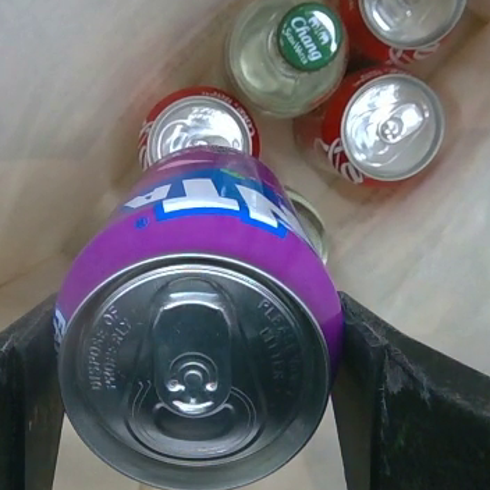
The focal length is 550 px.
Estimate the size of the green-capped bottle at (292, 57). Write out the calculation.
True size ≈ 5.9 cm
Edge pixels: (245, 9), (329, 94)
Size in the image = √((329 − 245)² + (94 − 9)²) = 120 px
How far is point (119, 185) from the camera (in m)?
0.398
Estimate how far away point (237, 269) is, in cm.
10.1
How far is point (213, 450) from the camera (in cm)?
11.0
